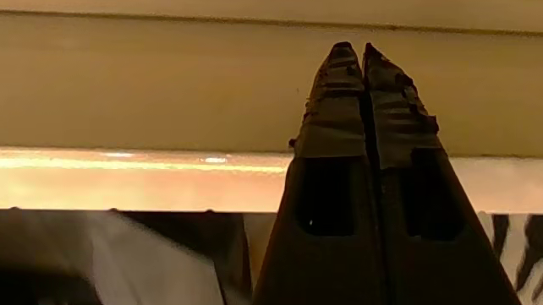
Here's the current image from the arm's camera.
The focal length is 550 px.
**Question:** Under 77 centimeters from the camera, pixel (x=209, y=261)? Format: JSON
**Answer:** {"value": true}

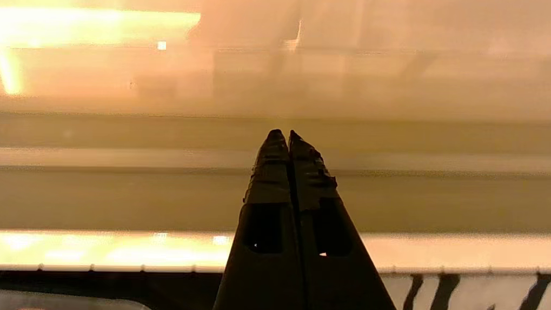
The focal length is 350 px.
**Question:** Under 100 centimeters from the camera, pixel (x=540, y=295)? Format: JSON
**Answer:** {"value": true}

